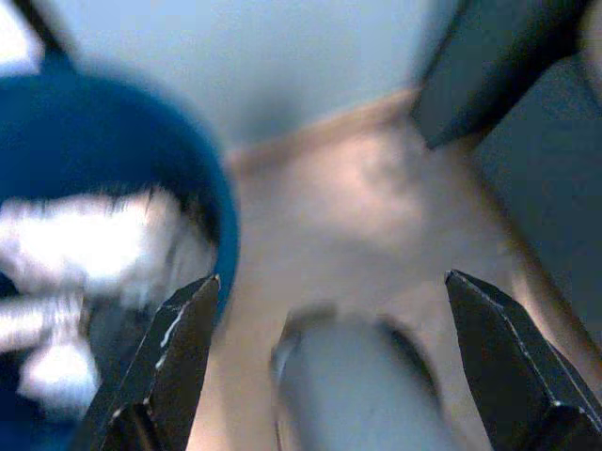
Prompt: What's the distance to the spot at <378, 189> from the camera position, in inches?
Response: 25.0 in.

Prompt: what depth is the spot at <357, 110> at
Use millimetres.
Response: 615 mm.

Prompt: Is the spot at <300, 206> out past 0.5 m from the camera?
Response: Yes.

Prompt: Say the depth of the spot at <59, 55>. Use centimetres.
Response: 31.8 cm.

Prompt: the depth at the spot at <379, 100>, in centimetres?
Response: 61.8 cm.

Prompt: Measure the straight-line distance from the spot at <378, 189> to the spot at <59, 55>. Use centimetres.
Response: 46.4 cm.

